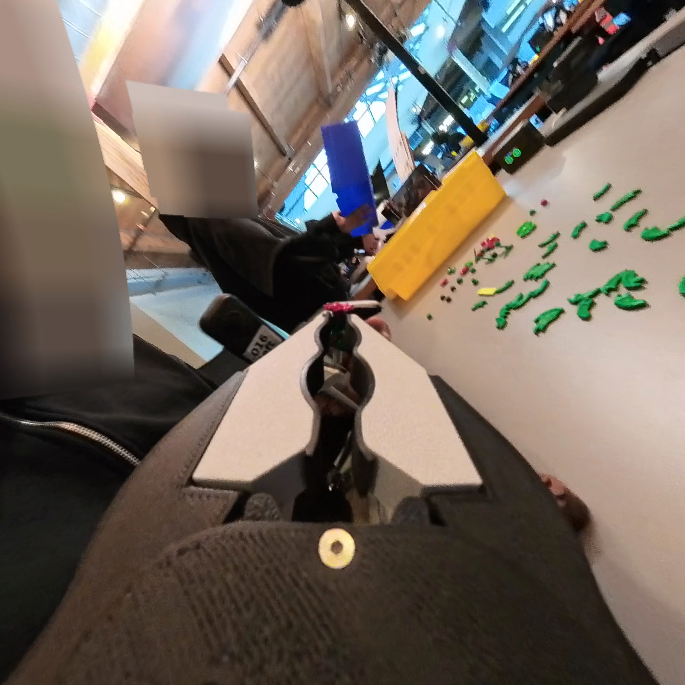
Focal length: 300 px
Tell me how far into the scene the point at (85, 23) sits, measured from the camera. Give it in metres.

1.788

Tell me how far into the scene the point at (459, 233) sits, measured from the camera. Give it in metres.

0.574

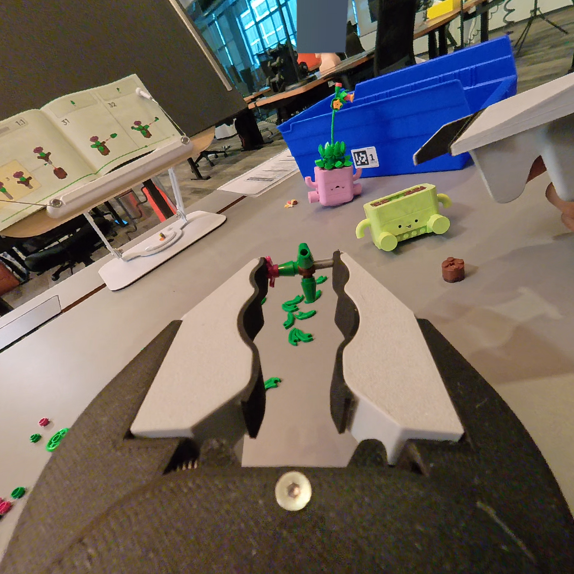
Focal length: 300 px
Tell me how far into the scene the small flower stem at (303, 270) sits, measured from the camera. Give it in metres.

0.139

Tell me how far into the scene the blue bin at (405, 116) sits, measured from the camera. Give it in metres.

0.363

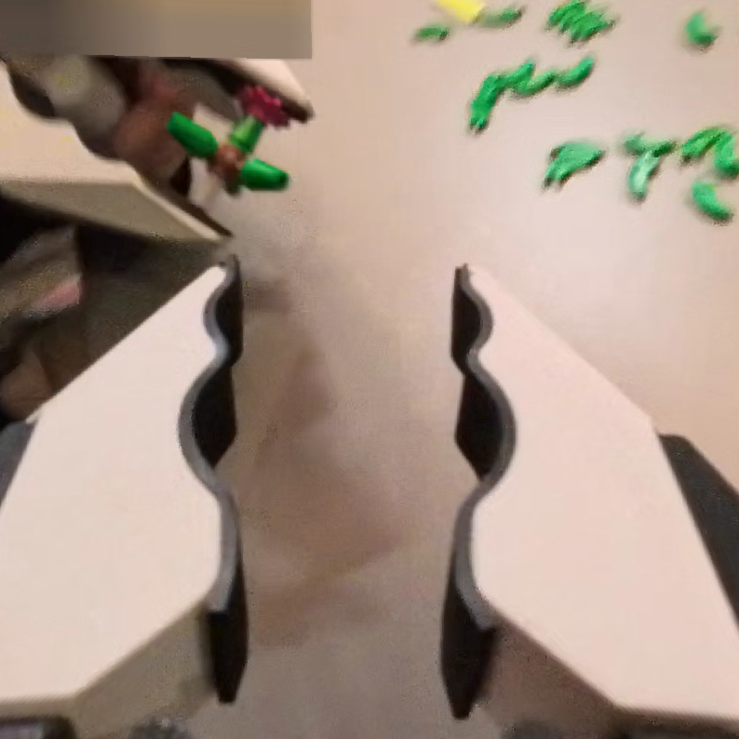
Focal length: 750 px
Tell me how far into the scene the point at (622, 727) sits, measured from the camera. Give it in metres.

0.064

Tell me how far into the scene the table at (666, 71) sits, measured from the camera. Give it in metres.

0.269

